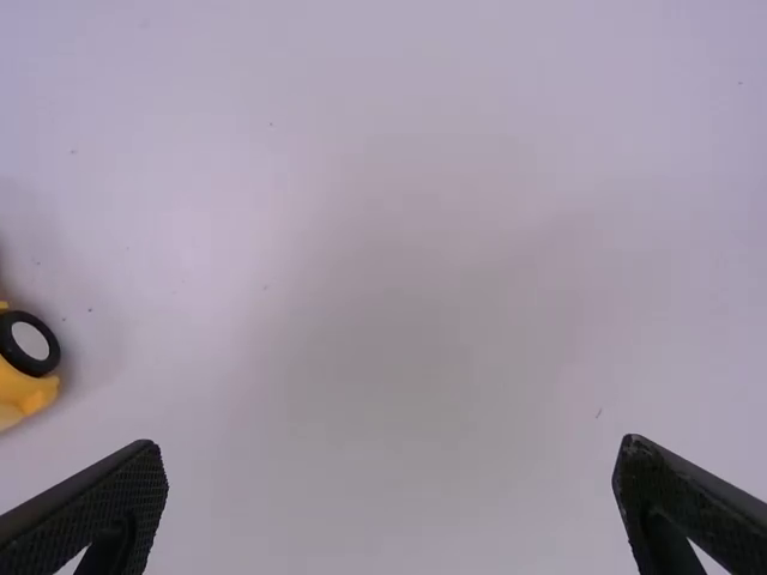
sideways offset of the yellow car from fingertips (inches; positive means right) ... -5.1
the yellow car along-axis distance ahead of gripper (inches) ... 2.9
